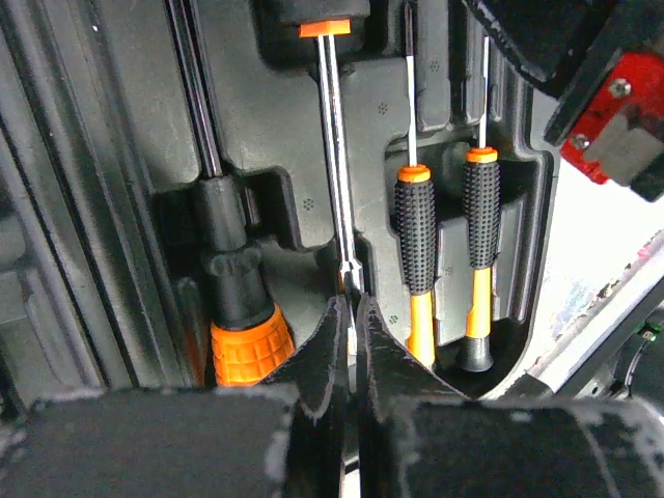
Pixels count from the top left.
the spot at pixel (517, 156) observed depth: 15.2 cm
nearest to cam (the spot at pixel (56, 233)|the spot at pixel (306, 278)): The spot at pixel (56, 233)
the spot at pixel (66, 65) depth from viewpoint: 8.6 cm
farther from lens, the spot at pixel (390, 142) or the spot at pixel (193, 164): The spot at pixel (390, 142)
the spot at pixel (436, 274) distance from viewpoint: 15.3 cm
